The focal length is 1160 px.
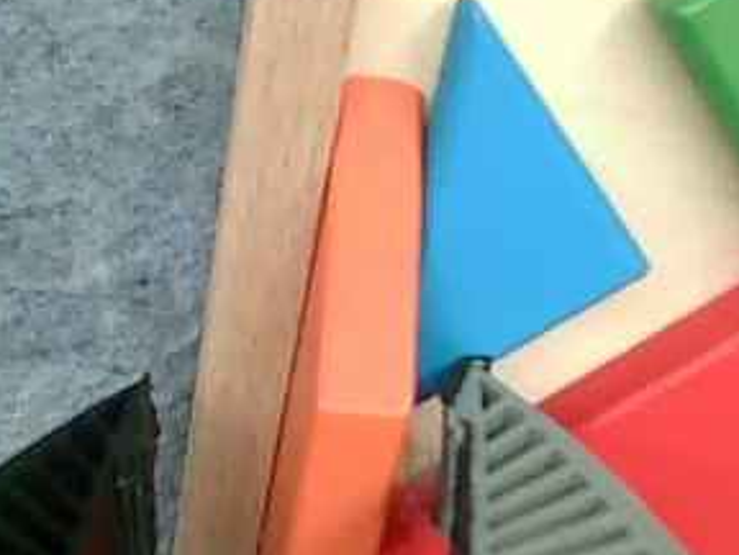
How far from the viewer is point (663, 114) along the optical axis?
12.3cm

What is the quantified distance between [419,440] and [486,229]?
0.030 m

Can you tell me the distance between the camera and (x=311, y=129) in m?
0.113

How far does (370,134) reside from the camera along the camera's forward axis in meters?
0.116

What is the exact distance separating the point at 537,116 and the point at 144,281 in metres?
0.046

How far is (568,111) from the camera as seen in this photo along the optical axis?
12.2 centimetres

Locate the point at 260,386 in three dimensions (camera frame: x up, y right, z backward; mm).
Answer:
(-12, -12, -126)

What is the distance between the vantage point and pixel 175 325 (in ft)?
0.429

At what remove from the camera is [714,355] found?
5.04 inches

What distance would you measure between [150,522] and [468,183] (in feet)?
0.159

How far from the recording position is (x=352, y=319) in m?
0.103

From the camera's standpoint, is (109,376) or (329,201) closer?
(329,201)

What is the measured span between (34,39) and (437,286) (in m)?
0.049

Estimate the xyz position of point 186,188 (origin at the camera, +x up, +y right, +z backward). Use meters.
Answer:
(0.010, -0.020, -0.123)

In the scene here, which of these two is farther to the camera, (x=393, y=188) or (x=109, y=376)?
(x=109, y=376)

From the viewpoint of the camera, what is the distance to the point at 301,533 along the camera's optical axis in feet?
0.348

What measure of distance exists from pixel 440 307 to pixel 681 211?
2.8cm

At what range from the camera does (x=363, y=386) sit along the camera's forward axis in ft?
0.324

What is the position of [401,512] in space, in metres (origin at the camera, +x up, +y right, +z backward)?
(-0.027, 0.004, -0.138)

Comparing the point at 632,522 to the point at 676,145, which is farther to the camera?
the point at 676,145
